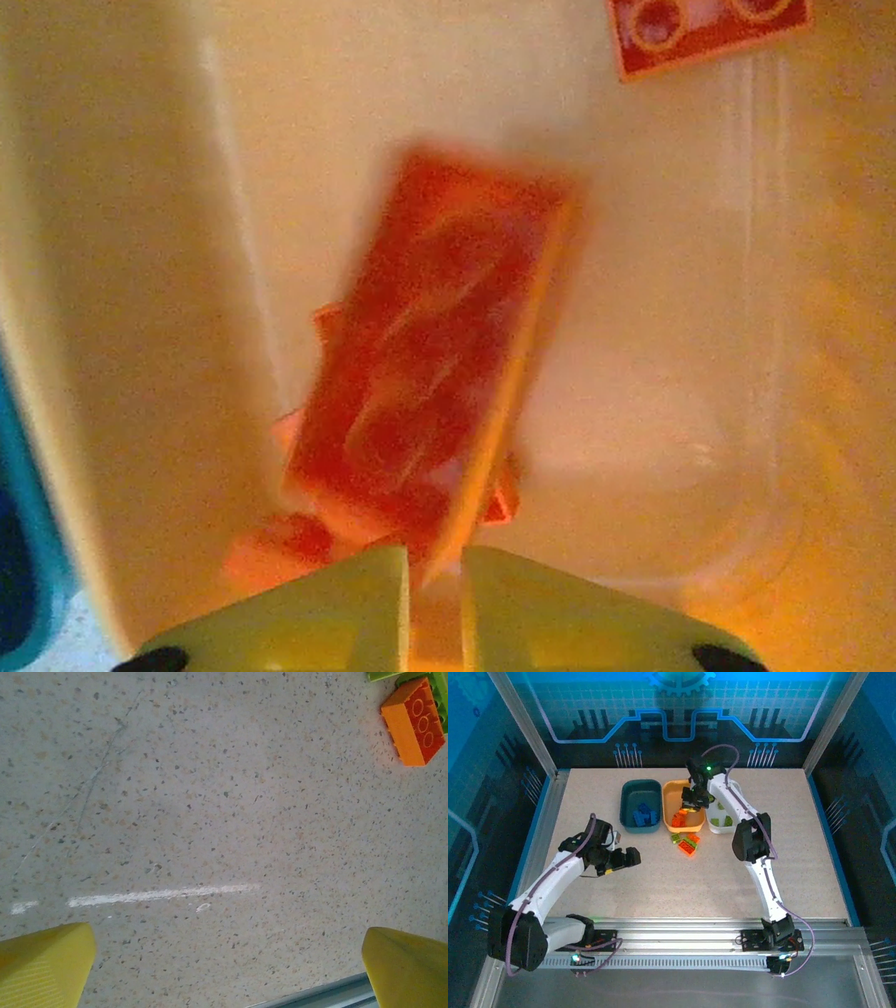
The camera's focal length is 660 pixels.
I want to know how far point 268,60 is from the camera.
153mm
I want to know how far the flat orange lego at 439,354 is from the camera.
127mm
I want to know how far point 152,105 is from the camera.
150mm
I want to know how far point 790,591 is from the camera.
146mm
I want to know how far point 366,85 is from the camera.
148mm
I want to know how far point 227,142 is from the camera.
162mm
